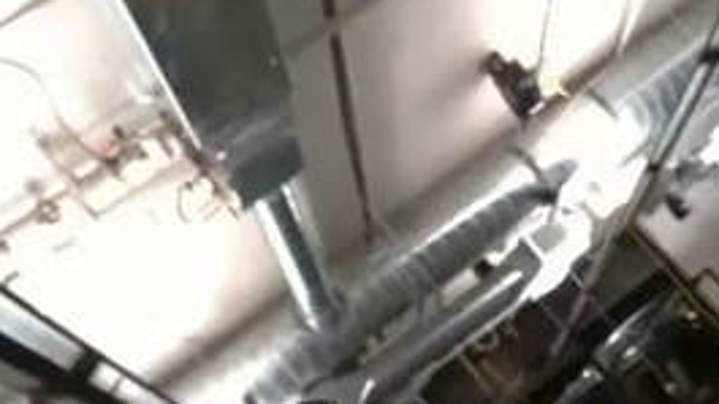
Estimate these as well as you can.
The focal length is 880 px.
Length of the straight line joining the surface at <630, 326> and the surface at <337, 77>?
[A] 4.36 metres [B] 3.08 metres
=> B
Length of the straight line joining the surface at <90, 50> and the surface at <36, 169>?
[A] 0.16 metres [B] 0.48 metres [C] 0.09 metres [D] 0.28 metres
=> B
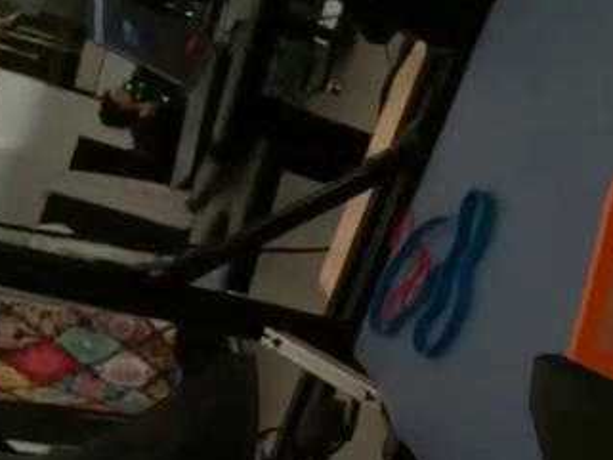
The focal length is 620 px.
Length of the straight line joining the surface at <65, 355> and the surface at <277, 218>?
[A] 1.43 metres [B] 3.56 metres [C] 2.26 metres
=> B
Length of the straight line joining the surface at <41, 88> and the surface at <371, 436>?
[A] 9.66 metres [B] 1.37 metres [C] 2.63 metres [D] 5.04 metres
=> D
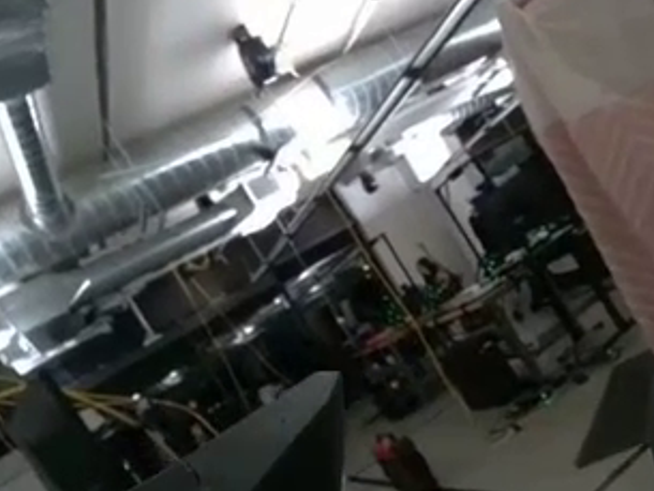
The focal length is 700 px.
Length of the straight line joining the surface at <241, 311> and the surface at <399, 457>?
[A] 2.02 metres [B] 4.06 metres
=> A
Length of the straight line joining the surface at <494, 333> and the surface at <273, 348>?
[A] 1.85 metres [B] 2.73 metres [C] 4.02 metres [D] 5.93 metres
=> A
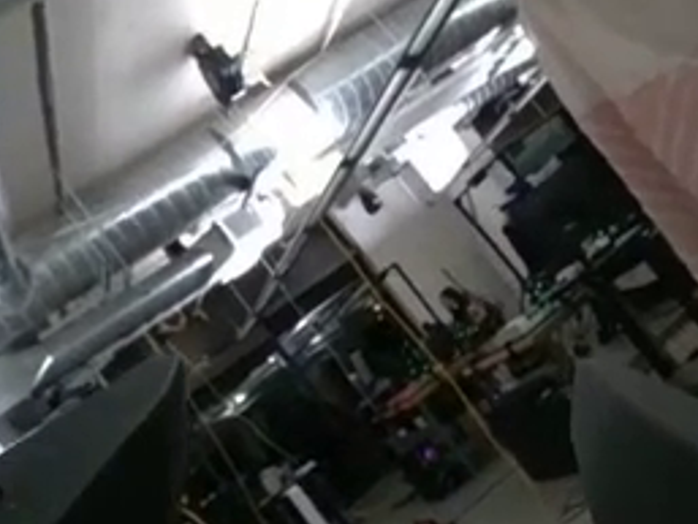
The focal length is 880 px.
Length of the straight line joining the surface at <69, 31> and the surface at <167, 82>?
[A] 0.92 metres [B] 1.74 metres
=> A
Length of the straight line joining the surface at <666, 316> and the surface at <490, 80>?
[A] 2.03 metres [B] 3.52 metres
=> A
